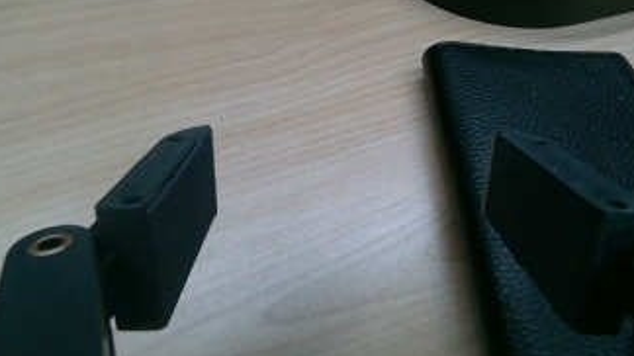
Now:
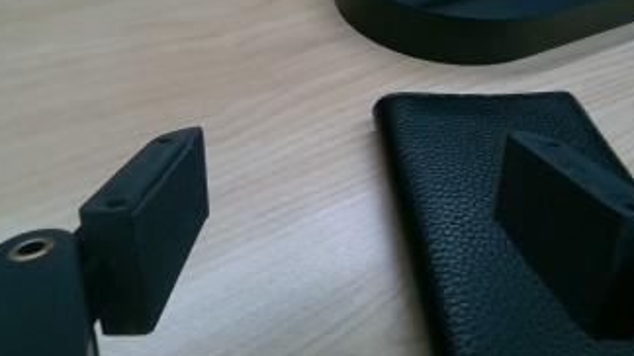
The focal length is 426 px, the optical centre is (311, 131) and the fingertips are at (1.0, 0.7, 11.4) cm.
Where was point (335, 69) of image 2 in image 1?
[386, 22]
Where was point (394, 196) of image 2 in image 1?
[441, 135]
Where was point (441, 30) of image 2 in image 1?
out of view
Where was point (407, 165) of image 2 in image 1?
[455, 104]
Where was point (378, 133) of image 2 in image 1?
[427, 80]
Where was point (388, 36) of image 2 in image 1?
out of view
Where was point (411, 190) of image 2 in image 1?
[458, 126]
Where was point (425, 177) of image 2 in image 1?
[473, 114]
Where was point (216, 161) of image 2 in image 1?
[271, 94]
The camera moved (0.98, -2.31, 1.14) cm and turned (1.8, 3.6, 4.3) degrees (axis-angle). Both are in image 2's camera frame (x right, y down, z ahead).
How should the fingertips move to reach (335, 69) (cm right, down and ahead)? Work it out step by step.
Match in image 1: (386, 22)
Lens distortion: small
Corrected for the turn = (386, 22) rotated by (-1.8, -3.6, -4.3) degrees = (351, 33)
Disparity in y = 33 - 69 = -36 px
Pixels from centre = 33 - 131 = -98 px
Depth = (focal length * move down - pixels from centre * move ahead) / disparity = (426 * (-2.31) - (-98) * 1.14) / (-36) = (-984.06 - (-111.72)) / (-36) = -872.34 / (-36) = 24.2 cm
Right of the camera = (x - centre x) * depth / focal length = (335 - 311) * 24.2 / 426 = 1.4 cm
Down from the camera = (y - centre y) * depth / focal length = (69 - 131) * 24.2 / 426 = -3.5 cm
From the fingertips = (right, down, depth) - fingertips = (1.4, -3.5, 24.2) - (1.0, 0.7, 11.4) = (0.4, -4.2, 12.8) cm
Between the fingers? no
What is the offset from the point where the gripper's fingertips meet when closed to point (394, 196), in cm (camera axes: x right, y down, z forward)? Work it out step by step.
Match in image 1: (441, 135)
Lens distortion: small
Corrected for the turn = (441, 135) rotated by (-1.8, -3.6, -4.3) degrees = (413, 140)
Disparity in y = 140 - 196 = -56 px
Pixels from centre = 140 - 131 = 9 px
Depth = (focal length * move down - pixels from centre * move ahead) / disparity = (426 * (-2.31) - 9 * 1.14) / (-56) = (-984.06 - 10.26) / (-56) = -994.32 / (-56) = 17.8 cm
Right of the camera = (x - centre x) * depth / focal length = (394 - 311) * 17.8 / 426 = 3.5 cm
Down from the camera = (y - centre y) * depth / focal length = (196 - 131) * 17.8 / 426 = 2.7 cm
From the fingertips = (right, down, depth) - fingertips = (3.5, 2.7, 17.8) - (1.0, 0.7, 11.4) = (2.5, 2.0, 6.4) cm
Between the fingers? no
